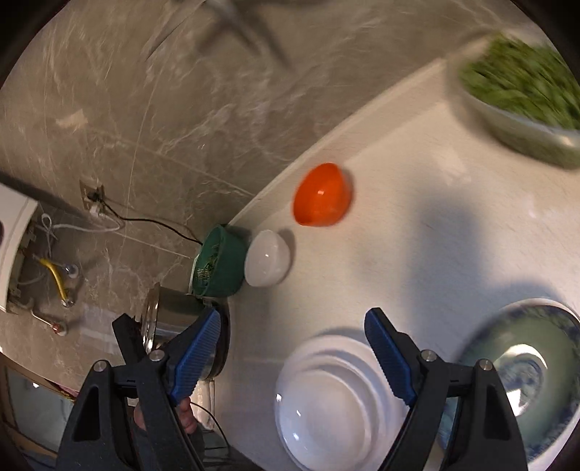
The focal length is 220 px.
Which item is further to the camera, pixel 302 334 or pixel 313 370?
pixel 302 334

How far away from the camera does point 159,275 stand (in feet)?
2.257

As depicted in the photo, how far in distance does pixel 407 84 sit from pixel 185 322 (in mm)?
637

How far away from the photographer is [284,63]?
23.0cm

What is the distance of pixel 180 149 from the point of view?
14.09 inches

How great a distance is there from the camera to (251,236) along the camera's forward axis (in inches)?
23.11

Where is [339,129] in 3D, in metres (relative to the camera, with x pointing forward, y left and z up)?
(0.328, -0.079, 0.202)

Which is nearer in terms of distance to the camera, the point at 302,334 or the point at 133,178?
the point at 302,334

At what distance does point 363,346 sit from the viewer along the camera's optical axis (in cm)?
22.8

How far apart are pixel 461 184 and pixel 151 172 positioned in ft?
1.833

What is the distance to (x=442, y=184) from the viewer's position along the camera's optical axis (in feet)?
0.735

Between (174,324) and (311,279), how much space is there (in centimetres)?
33.5

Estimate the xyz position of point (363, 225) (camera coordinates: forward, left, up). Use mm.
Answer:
(310, -102, 34)

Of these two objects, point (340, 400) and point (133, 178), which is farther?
point (133, 178)

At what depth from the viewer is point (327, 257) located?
1.138 ft

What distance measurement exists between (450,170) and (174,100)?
418mm

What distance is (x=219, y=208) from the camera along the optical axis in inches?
20.78

